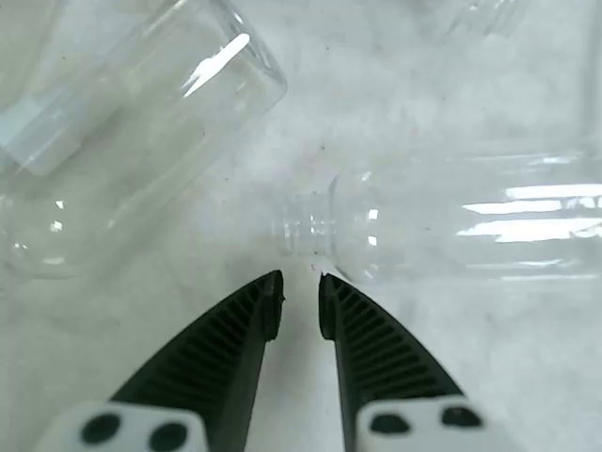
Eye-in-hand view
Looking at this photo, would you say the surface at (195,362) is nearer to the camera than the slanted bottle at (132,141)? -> Yes
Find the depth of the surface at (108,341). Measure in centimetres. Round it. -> 16 cm
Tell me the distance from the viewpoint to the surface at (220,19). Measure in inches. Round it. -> 6 in
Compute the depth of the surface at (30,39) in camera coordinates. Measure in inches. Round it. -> 7 in
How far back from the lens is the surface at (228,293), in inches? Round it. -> 6 in
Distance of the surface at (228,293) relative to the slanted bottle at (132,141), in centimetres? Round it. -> 7 cm
